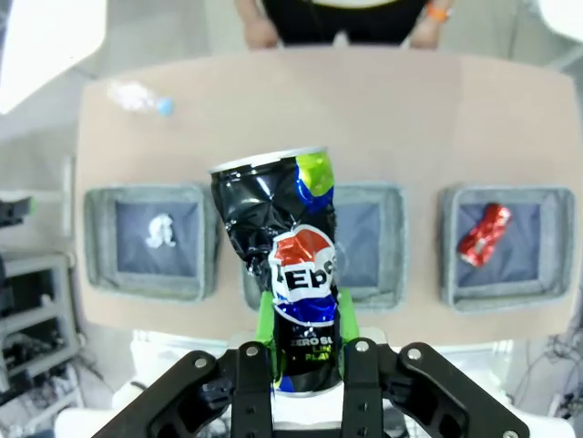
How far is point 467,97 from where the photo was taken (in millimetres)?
574

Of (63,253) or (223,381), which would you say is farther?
(63,253)

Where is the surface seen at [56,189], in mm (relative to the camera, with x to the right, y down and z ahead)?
(-1422, -217, 1680)

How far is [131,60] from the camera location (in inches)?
62.81

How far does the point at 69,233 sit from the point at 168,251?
147.3cm

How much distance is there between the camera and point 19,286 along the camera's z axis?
1513 millimetres

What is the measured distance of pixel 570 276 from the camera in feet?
1.591

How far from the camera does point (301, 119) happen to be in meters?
0.622

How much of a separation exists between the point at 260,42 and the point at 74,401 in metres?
2.414

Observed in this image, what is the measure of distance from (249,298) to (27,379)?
5.053 feet

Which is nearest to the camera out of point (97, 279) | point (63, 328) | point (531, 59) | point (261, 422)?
point (261, 422)

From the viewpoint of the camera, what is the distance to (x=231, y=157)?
0.645 meters

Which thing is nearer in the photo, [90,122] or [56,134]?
[90,122]

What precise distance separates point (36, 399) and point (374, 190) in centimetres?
265.8

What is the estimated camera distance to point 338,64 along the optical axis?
1.983 feet

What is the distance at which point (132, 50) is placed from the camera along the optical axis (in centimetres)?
159.4

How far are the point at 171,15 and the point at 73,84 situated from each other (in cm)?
74.8

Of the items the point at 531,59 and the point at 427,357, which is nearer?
the point at 427,357

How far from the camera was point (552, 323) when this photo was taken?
0.570m

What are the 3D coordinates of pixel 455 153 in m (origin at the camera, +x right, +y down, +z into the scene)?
(0.319, -0.138, 0.586)

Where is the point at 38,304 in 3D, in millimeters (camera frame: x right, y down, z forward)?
(-1473, 461, 1521)

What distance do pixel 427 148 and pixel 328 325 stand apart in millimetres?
563

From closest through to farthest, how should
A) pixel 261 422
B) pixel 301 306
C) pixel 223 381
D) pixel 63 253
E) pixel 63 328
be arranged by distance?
1. pixel 261 422
2. pixel 223 381
3. pixel 301 306
4. pixel 63 328
5. pixel 63 253
